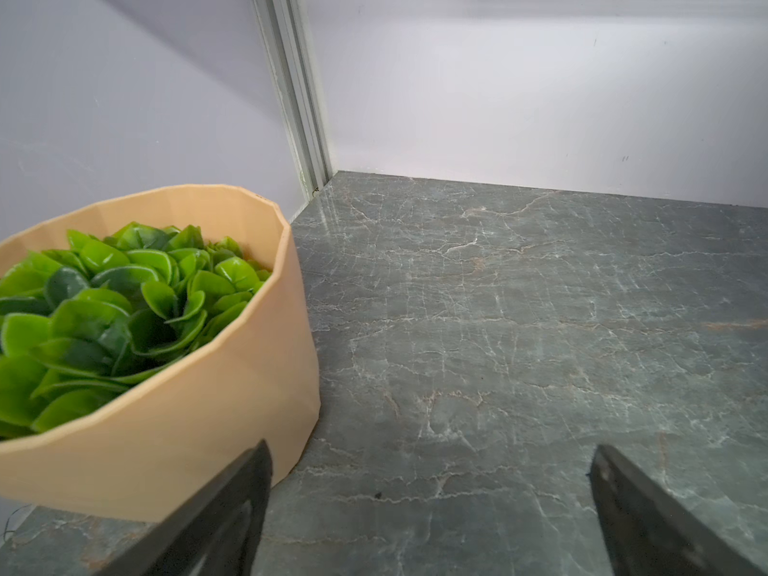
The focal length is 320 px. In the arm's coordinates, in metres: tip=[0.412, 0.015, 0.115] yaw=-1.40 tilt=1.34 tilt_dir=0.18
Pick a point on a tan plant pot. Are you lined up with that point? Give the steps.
Tan plant pot: pixel (126, 461)
Going straight down, the gripper lands at: (424, 563)
Offset right in the image ≈ -0.090 m
Offset up in the image ≈ 0.005 m
Image right, in the arm's axes = (cos(yaw), sin(yaw)) = (cos(-1.40), sin(-1.40)) = (0.170, -0.985)
Image up, in the arm's axes = (-sin(yaw), cos(yaw)) = (0.985, 0.170)
Move = offset right · image right + offset up · image up = -0.090 · (0.170, -0.985) + 0.005 · (0.985, 0.170) = (-0.010, 0.089) m
Goal = tip + move = (0.412, 0.015) + (-0.010, 0.089) = (0.402, 0.104) m
Length of the move = √((-0.010)² + 0.089²) = 0.090 m
Lined up (within 0.02 m)? 0.090 ≥ 0.02, so no
